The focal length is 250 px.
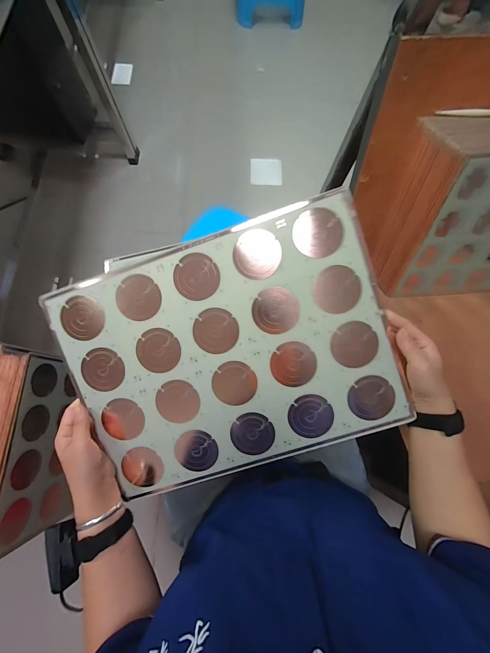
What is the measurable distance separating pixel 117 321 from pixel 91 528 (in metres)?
0.271

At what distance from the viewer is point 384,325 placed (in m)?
0.348

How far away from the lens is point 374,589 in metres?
0.208

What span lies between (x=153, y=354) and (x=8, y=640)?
4.256 feet

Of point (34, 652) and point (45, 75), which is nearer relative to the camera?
point (45, 75)

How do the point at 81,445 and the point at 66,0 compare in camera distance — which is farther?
the point at 66,0

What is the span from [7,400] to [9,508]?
0.177 m

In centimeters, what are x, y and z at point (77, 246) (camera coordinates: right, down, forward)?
(-67.8, -32.4, 102.7)

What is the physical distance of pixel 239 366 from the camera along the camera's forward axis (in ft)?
1.189

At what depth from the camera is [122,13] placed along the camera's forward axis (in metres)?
1.407

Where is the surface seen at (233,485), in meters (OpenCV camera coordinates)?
(-0.022, 0.289, 0.462)

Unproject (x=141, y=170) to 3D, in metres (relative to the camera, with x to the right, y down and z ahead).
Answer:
(-0.459, -0.690, 1.126)

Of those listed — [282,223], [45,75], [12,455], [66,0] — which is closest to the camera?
[282,223]

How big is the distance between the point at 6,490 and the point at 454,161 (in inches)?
37.85

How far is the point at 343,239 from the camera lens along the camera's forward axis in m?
0.338

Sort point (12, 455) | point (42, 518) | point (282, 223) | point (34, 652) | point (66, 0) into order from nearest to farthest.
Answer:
point (282, 223), point (12, 455), point (42, 518), point (66, 0), point (34, 652)

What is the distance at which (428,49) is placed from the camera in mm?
417

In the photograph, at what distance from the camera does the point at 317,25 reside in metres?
1.296

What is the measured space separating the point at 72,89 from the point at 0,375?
0.991 metres

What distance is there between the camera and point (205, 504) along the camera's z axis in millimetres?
464

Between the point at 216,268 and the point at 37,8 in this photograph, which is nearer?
the point at 216,268

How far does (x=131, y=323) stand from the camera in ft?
1.181

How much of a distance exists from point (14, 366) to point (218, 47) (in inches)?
78.61
